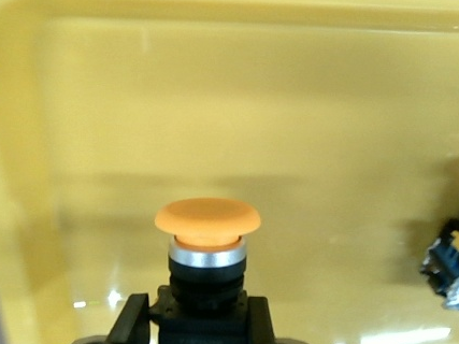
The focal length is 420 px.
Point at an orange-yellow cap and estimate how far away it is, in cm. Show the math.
Location: (200, 221)
Edge pixels: (155, 223), (259, 223)
Size in the image = 259 - 155 = 104 px
Real size ≈ 3.8 cm
Depth = focal length * real size / size in the image = 420 * 3.8 / 104 = 15.3 cm
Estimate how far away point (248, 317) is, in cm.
14.1
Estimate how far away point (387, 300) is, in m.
0.25
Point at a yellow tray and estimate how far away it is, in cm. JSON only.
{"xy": [341, 97], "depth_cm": 19.3}
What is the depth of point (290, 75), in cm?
18.7
